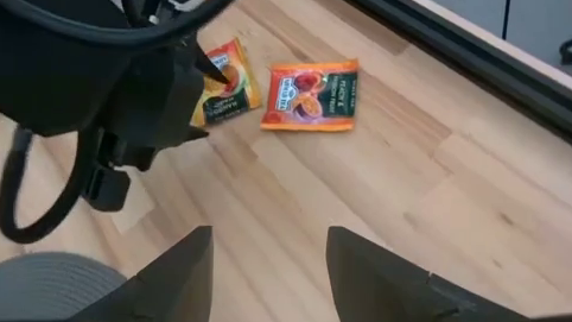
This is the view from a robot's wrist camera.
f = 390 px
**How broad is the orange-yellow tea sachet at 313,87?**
Just about 2.8 inches.

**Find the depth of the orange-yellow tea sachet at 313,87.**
I'd say 12.8 inches.

